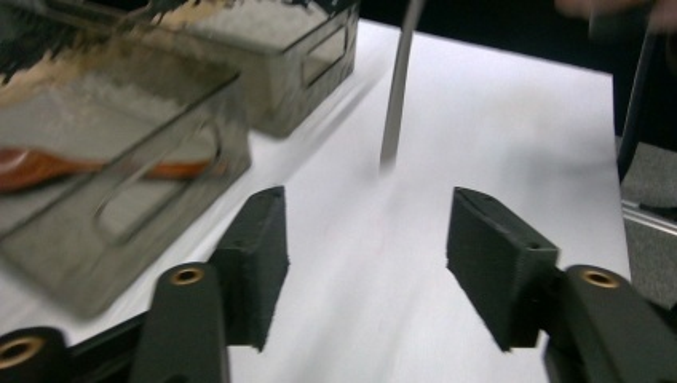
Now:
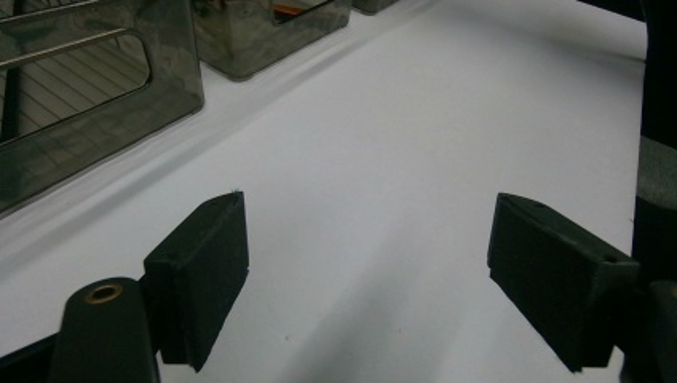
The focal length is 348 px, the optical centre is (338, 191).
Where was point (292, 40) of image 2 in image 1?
[166, 232]
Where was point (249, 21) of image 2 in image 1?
[72, 265]
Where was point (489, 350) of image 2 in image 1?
out of view
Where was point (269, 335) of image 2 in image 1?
out of view
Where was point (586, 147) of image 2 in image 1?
hidden
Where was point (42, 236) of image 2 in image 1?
out of view
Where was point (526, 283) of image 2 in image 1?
on the gripper
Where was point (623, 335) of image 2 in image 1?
on the gripper
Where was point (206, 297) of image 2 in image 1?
on the gripper
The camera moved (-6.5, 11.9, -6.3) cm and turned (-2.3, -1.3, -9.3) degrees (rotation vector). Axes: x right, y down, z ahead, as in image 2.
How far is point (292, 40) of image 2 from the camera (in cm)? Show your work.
In image 1: (166, 232)
Lens distortion: small
With the camera's turn undone = (166, 232) rotated by (2.3, 1.3, 9.3) degrees = (173, 190)
Disparity in y = 190 - 40 = 150 px
Pixels from centre = 190 - 191 = -1 px
Depth = (focal length * move down - pixels from centre * move ahead) / disparity = (348 * 11.9 - (-1) * (-6.3)) / 150 = (4141.2 - 6.3) / 150 = 4134.9 / 150 = 27.6 cm
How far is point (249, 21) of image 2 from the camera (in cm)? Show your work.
In image 1: (72, 265)
Lens distortion: small
With the camera's turn undone = (72, 265) rotated by (2.3, 1.3, 9.3) degrees = (78, 207)
Disparity in y = 207 - 21 = 186 px
Pixels from centre = 207 - 191 = 16 px
Depth = (focal length * move down - pixels from centre * move ahead) / disparity = (348 * 11.9 - 16 * (-6.3)) / 186 = (4141.2 - (-100.8)) / 186 = 4242 / 186 = 22.8 cm
